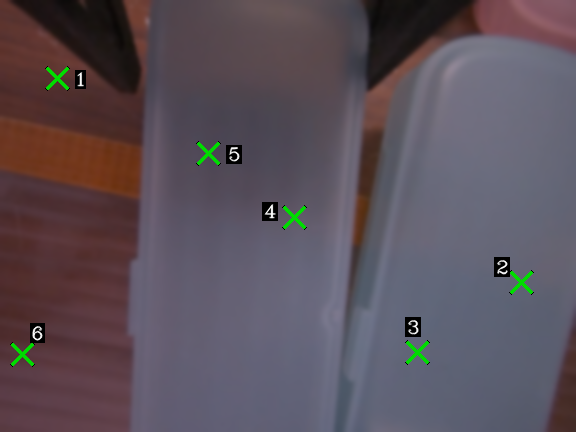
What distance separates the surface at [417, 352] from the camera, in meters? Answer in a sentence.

That's 0.100 m.

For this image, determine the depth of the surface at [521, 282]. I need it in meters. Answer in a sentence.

The camera is 0.104 m from the surface at [521, 282].

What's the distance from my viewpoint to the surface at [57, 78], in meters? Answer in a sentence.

I'd estimate 0.104 m.

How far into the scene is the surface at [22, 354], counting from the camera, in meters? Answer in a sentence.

The surface at [22, 354] sits about 0.101 m away.

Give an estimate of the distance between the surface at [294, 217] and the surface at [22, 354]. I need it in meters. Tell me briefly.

Around 0.146 m.

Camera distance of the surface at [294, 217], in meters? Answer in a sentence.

It's roughly 0.087 m from the lens.

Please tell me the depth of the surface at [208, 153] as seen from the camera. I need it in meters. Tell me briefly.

Around 0.079 m.

